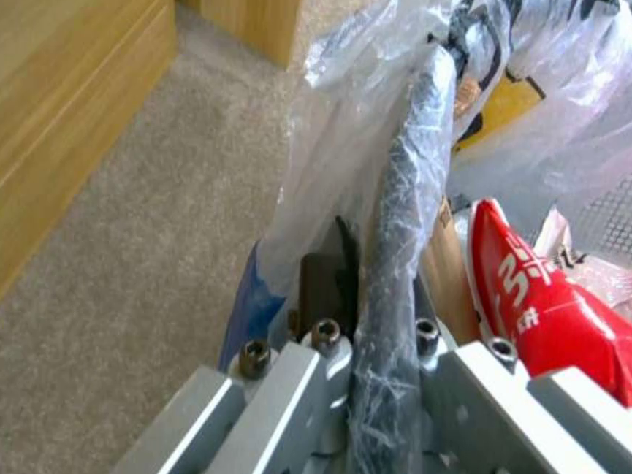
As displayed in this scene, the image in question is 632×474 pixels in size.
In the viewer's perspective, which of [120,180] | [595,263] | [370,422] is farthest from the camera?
[120,180]

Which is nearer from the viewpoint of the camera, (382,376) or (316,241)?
(382,376)

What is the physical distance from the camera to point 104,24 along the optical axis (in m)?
0.427

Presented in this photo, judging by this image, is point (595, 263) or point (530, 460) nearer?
point (530, 460)

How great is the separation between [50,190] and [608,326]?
465 mm

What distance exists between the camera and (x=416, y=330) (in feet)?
0.308

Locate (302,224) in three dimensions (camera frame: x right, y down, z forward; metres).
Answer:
(-0.005, -0.004, 0.141)

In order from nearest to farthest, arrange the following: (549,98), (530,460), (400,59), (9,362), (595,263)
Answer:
(530,460)
(400,59)
(549,98)
(595,263)
(9,362)

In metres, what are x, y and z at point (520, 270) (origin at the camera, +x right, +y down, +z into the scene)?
(0.067, 0.008, 0.117)

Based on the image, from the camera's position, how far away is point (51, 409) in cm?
33.6

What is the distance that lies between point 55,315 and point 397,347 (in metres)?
0.403

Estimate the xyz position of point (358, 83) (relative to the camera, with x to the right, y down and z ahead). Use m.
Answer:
(0.015, -0.041, 0.128)

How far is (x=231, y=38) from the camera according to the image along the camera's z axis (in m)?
0.593

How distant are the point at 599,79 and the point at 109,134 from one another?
0.481m

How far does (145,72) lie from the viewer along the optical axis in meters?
0.481

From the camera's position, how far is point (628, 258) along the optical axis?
0.590 ft

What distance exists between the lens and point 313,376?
0.083 metres

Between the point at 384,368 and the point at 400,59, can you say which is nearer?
the point at 384,368

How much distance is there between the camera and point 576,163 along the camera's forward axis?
172mm

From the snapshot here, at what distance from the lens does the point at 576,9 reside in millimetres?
129

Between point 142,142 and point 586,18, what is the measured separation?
0.473 m

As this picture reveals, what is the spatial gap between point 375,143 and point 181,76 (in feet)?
1.616

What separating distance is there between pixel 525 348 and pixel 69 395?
396 millimetres
